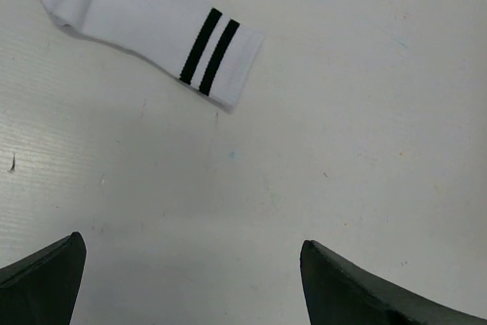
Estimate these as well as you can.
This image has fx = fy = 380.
### Which side of the striped cuff would I tap, left or right as seen in the image, to move it farther from the white sock at (x=133, y=8)?
left

### After a horizontal flip of the image, would the white sock at (x=133, y=8) sit on the left side of the striped cuff?
no

